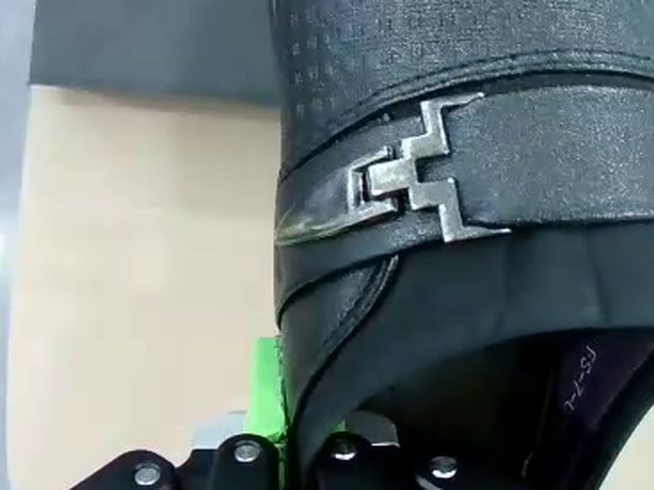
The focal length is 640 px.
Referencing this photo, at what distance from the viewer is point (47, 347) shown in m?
0.43

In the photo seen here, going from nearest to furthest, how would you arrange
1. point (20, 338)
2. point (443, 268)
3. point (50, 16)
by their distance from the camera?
point (443, 268) < point (50, 16) < point (20, 338)

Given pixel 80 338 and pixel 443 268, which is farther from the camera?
pixel 80 338

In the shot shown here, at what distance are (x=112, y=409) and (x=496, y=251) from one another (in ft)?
1.32

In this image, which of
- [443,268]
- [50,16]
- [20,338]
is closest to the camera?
[443,268]

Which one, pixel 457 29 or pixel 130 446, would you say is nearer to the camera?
pixel 457 29

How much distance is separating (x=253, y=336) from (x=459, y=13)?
0.37m

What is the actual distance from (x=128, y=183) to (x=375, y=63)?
36.8 centimetres

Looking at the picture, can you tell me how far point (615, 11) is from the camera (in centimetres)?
8.8

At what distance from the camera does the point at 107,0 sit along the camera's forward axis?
35.9 cm

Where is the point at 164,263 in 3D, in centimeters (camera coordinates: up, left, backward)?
(-1.4, 11.2, -43.3)

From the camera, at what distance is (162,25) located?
36.4 centimetres

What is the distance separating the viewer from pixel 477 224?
0.283 feet

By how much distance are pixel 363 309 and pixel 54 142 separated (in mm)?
400

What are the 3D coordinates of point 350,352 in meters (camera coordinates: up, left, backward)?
(-0.016, -0.004, -0.096)

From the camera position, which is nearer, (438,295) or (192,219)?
(438,295)

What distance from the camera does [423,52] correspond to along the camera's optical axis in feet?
0.30

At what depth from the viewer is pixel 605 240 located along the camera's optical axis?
8.4 cm

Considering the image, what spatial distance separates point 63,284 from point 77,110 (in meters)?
0.13

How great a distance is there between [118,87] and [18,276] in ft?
0.53

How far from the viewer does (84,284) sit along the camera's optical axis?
16.90 inches

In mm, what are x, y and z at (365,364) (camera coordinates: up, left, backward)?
(-18, -6, -95)

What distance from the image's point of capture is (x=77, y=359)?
0.43 metres
